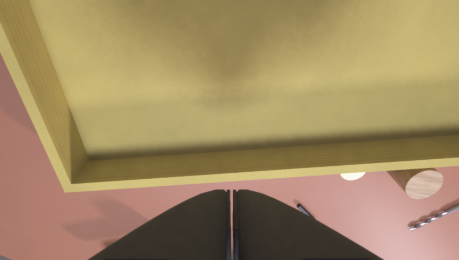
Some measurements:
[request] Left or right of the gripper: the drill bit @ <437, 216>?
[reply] right
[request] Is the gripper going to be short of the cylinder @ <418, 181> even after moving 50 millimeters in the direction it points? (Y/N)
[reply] Y
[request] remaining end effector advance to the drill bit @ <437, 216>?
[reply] 9.9 centimeters
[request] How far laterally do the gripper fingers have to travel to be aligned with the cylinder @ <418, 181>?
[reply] right: 12.2 centimeters
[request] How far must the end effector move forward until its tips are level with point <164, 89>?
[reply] 6.6 centimeters
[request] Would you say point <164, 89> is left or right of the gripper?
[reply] left
